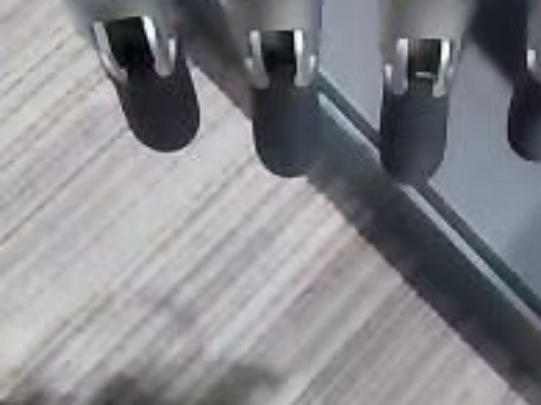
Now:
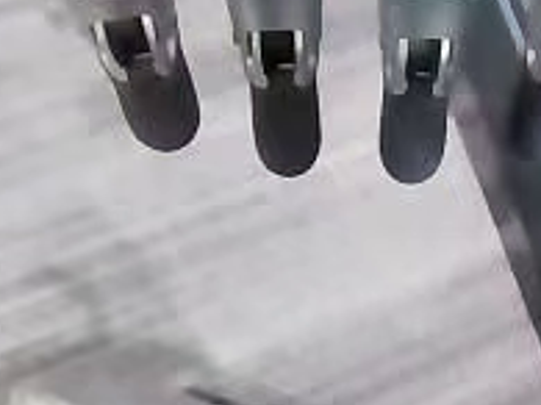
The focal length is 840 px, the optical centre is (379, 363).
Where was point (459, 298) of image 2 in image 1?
[229, 191]
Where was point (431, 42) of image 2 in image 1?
on the gripper
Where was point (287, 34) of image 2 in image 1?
on the gripper
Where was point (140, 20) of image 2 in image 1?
on the gripper
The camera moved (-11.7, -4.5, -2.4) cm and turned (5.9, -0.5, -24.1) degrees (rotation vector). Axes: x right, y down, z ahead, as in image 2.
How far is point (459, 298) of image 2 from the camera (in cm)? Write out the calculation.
In image 1: (229, 191)
Lens distortion: small
With the camera's turn undone = (229, 191) rotated by (-5.9, 0.5, 24.1) degrees = (303, 234)
Shift in x = 303 - 459 = -156 px
Pixels from centre = 303 - 379 = -76 px
Depth = (focal length * move right - pixels from centre * move ahead) / shift = (840 * (-11.7) - (-76) * (-2.4)) / (-156) = (-9828 - 182.4) / (-156) = -10010.4 / (-156) = 64.2 cm
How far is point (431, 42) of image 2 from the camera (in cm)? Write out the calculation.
In image 1: it moves with the camera, so can't triangulate
Depth by eye: about 14.0 cm
